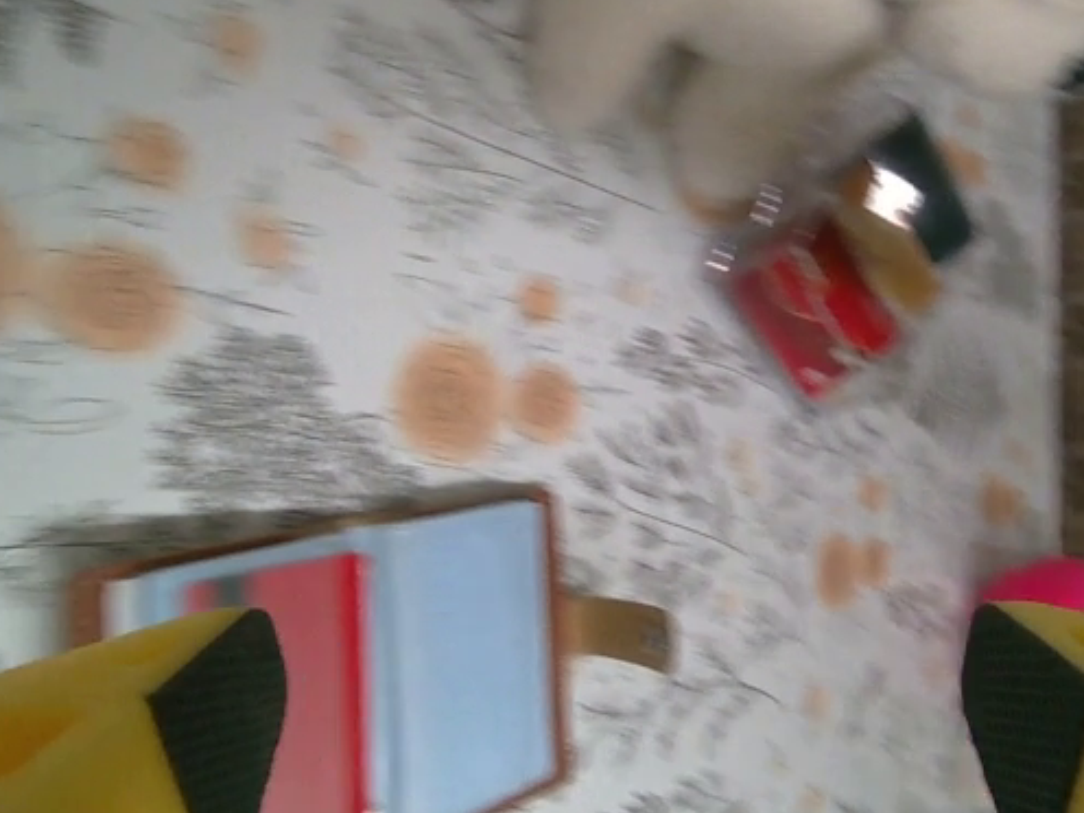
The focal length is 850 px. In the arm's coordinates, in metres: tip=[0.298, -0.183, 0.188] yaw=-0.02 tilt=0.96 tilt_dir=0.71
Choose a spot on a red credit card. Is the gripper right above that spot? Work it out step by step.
Red credit card: pixel (315, 599)
Going straight down, the gripper lands at: (118, 540)
Error right in the image ≈ 0.046 m
Error up in the image ≈ -0.020 m
Image right, in the arm's axes = (cos(yaw), sin(yaw)) = (cos(-0.02), sin(-0.02)) = (1.000, -0.020)
Image up, in the arm's axes = (-sin(yaw), cos(yaw)) = (0.020, 1.000)
Move = error right · image right + error up · image up = 0.046 · (1.000, -0.020) + (-0.020) · (0.020, 1.000) = (0.046, -0.021) m
New position = tip + move = (0.298, -0.183) + (0.046, -0.021) = (0.344, -0.204) m
Length of the move = √(0.046² + (-0.021)²) = 0.051 m
Lined up (within 0.02 m)? 0.051 ≥ 0.02, so no
